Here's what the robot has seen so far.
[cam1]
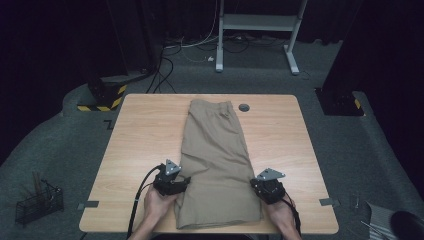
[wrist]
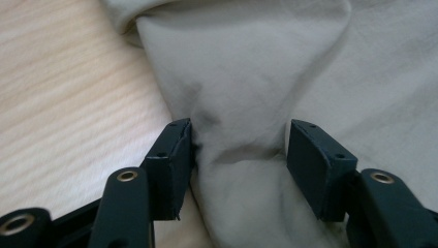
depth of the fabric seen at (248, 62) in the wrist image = 12.5 cm
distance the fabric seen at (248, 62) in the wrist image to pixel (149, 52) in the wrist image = 5.5 cm
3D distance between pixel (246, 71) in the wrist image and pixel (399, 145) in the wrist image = 7.9 cm
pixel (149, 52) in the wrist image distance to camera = 12.4 cm
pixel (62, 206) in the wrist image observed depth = 10.0 cm
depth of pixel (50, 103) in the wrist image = 12.3 cm
